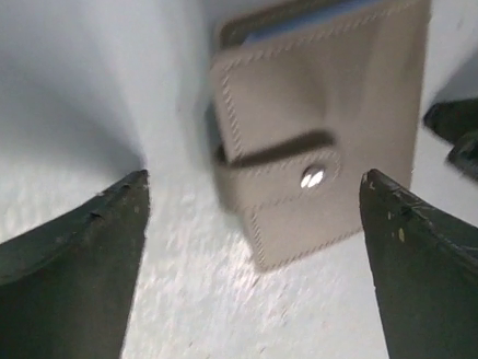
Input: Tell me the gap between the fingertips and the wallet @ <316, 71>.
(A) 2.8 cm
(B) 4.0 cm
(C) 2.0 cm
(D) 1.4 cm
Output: B
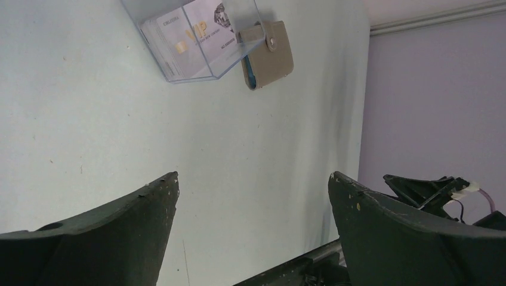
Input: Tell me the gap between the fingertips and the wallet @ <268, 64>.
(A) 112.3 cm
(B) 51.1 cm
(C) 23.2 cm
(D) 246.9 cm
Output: C
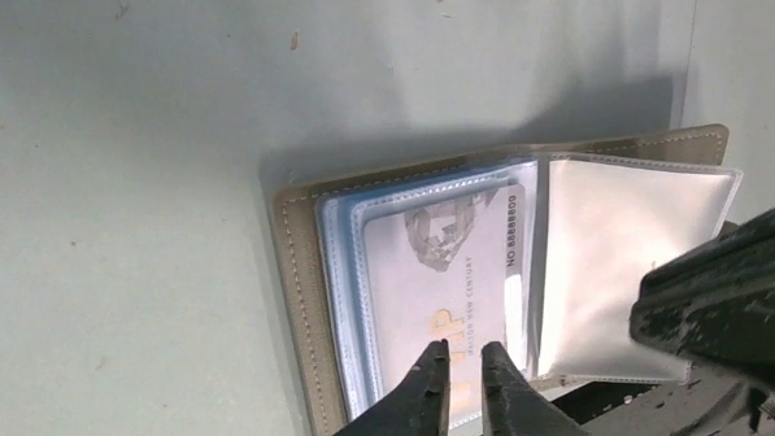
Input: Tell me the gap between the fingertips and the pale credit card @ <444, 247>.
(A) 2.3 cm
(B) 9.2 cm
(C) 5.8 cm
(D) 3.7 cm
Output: D
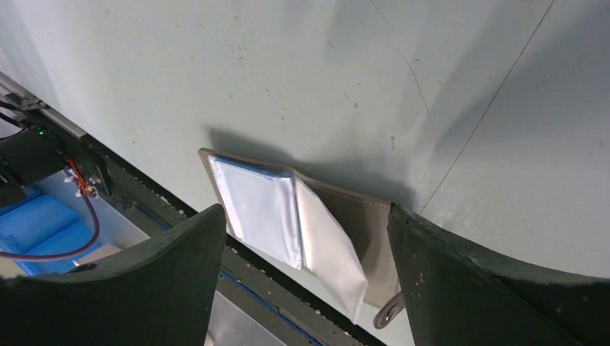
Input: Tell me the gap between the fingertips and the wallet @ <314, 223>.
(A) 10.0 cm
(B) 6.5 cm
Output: B
